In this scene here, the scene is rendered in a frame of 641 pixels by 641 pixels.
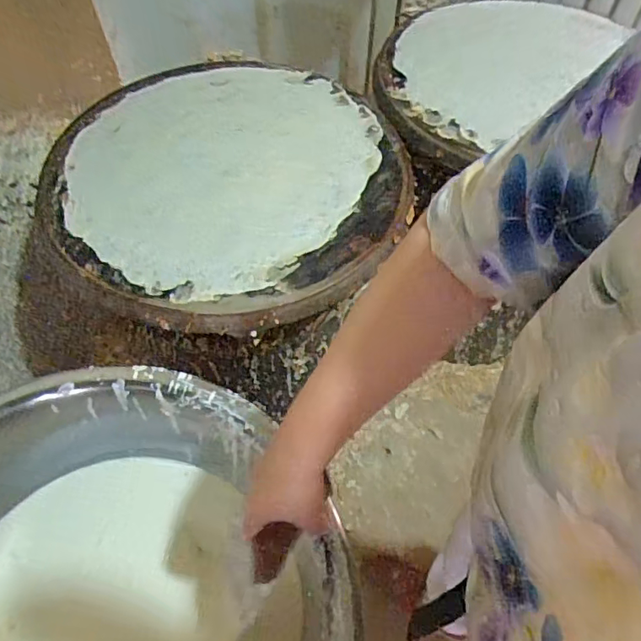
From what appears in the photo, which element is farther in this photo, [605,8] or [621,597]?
[605,8]

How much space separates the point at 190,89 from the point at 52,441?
58.9 centimetres

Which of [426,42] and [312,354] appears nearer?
[312,354]

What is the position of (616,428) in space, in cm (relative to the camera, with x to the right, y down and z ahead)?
(12.3, 4.5, 21.7)

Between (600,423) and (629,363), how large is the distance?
0.030 meters

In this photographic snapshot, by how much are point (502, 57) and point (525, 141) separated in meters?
1.087

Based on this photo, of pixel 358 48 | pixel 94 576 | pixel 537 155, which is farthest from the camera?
pixel 358 48

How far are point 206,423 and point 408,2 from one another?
3.711ft

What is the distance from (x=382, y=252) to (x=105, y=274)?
0.393 metres

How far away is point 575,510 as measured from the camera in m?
0.238

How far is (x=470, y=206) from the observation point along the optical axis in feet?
1.116

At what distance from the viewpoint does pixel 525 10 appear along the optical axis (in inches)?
45.18

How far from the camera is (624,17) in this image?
1.226 m

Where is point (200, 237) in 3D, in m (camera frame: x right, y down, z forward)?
(-0.170, -0.118, 0.740)

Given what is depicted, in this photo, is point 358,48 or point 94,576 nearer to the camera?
point 94,576

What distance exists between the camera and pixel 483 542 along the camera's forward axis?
37.0 centimetres

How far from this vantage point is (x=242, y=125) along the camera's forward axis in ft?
2.819

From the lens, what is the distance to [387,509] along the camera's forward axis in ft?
4.267

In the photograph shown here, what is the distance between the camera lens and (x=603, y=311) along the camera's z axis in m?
0.234

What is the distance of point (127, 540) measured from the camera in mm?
704

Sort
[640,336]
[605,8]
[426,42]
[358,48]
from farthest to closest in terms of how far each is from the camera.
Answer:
[358,48] → [605,8] → [426,42] → [640,336]

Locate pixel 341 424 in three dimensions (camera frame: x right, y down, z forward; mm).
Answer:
(17, 85, 428)

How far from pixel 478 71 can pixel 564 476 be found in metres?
1.193
